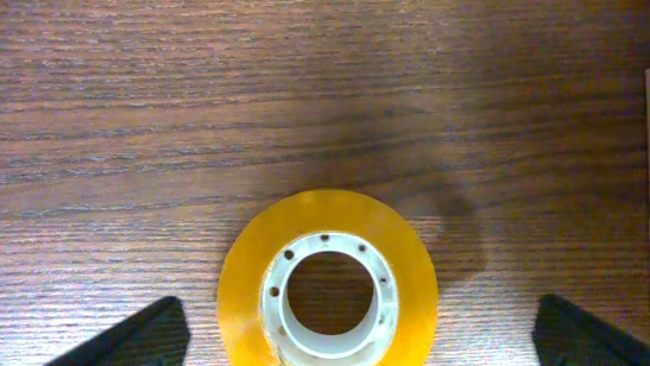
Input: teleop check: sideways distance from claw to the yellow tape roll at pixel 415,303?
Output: Right by 0.5 inches.
